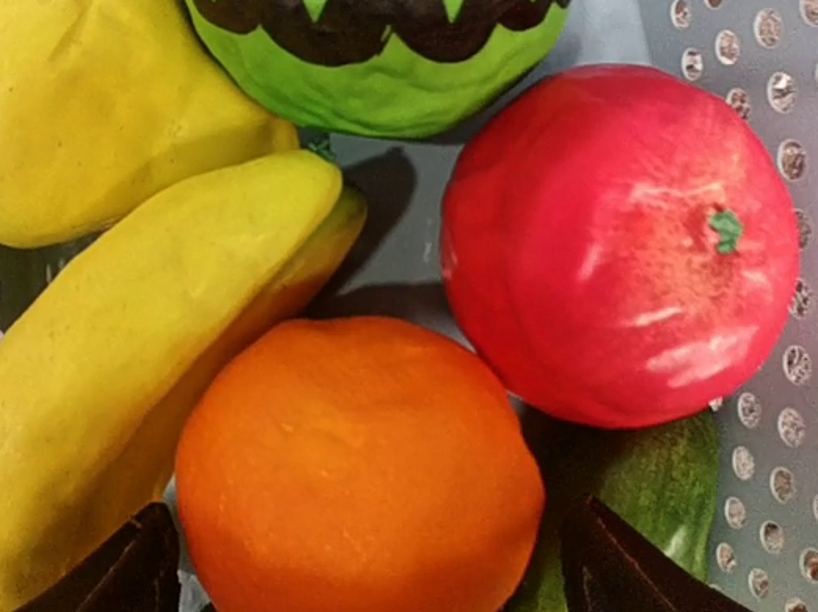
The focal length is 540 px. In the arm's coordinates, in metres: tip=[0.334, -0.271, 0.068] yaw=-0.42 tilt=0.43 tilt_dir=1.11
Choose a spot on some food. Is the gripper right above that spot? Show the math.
Food: pixel (361, 484)
Going straight down, the gripper lands at: (372, 532)
Gap right in the image ≈ -0.002 m
Gap up in the image ≈ 0.020 m
Image right, in the arm's axes = (cos(yaw), sin(yaw)) = (cos(-0.42), sin(-0.42)) = (0.913, -0.408)
Image up, in the arm's axes = (-sin(yaw), cos(yaw)) = (0.408, 0.913)
Move = gap right × image right + gap up × image up = -0.002 × (0.913, -0.408) + 0.020 × (0.408, 0.913) = (0.006, 0.019) m
Goal = tip + move = (0.334, -0.271) + (0.006, 0.019) = (0.340, -0.252) m
Length of the move = √(0.006² + 0.019²) = 0.01992 m
Lined up (within 0.02 m)? 0.01992 < 0.02, so yes
